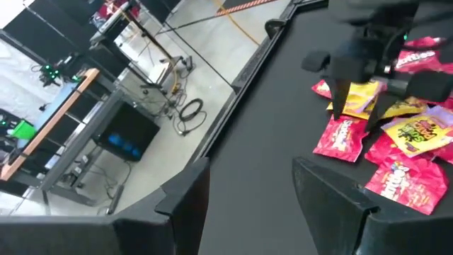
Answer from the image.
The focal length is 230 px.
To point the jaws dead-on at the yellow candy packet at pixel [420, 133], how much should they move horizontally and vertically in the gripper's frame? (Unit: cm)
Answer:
right by 24.8 centimeters and down by 5.3 centimeters
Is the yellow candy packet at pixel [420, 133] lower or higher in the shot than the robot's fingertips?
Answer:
higher
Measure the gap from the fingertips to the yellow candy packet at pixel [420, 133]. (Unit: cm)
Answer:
31.6 centimeters
